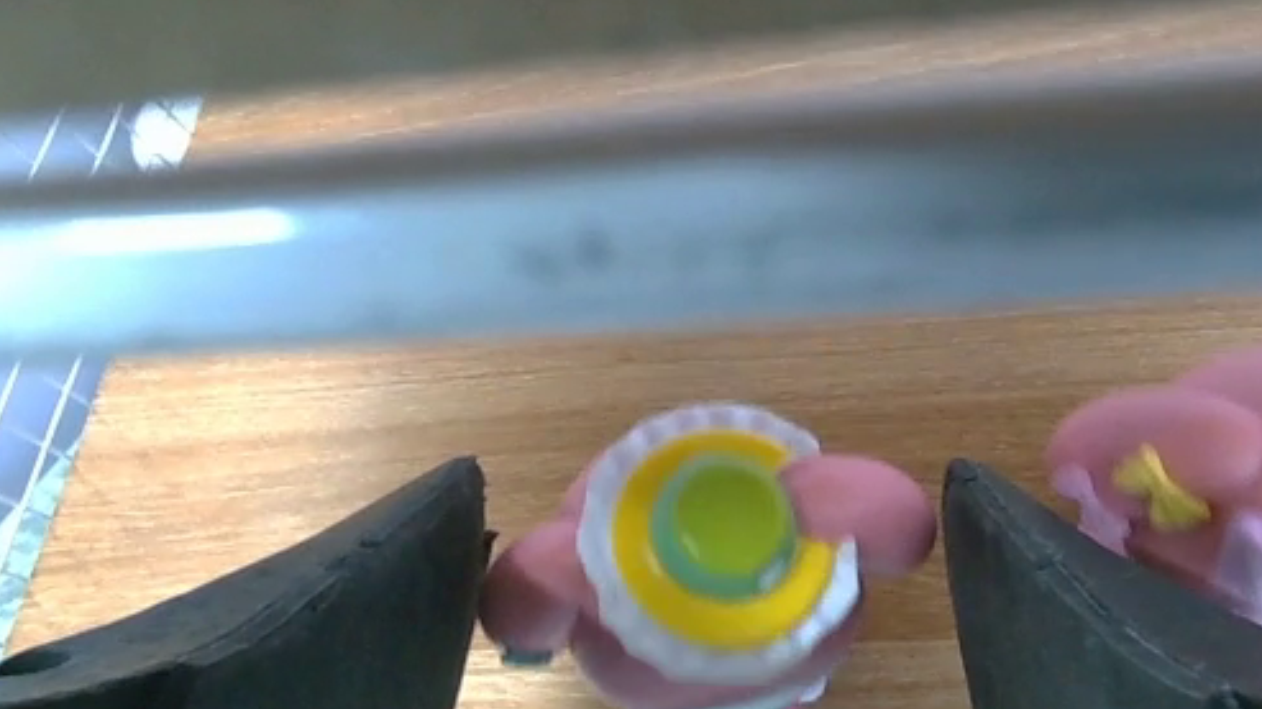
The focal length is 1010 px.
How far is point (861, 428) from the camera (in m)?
0.18
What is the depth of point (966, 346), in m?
0.18
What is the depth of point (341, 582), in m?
0.10
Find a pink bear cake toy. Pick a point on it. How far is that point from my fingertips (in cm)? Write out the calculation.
Where the fingertips would meet: at (713, 477), depth ≈ 14.9 cm
Pink bear cake toy: at (705, 564), depth ≈ 11.3 cm
Ahead = object depth - fingertip depth = 11.3 - 14.9 = -3.6 cm
Right of the fingertips ≈ 0.0 cm
Down from the fingertips ≈ 0.5 cm
Straight-line distance = √(ahead² + right² + down²) = √((-3.6)² + 0.0² + 0.5²) = 3.6 cm
